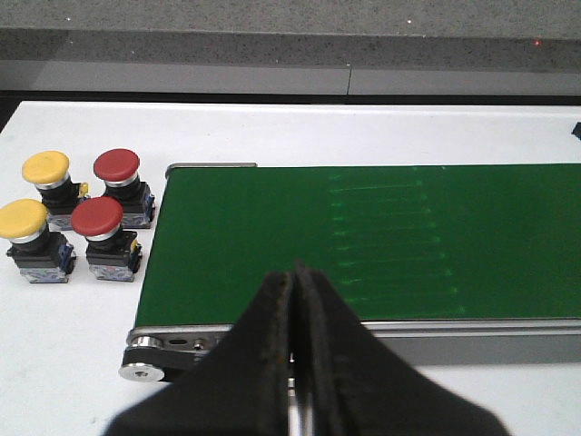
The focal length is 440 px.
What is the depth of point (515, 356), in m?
0.34
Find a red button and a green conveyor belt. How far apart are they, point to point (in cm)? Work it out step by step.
Red button: pixel (118, 163), depth ≈ 38.3 cm
Green conveyor belt: pixel (414, 242), depth ≈ 33.9 cm
Offset in the image plane ≈ 25.0 cm
Depth offset = 38.3 - 33.9 = 4.4 cm
Total distance = sqrt(offset in the image plane^2 + depth offset^2) = sqrt(25.0^2 + 4.4^2) = 25.4 cm
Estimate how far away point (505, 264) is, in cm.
32.6
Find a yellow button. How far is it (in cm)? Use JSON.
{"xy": [23, 217], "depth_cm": 34.1}
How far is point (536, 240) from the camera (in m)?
0.34
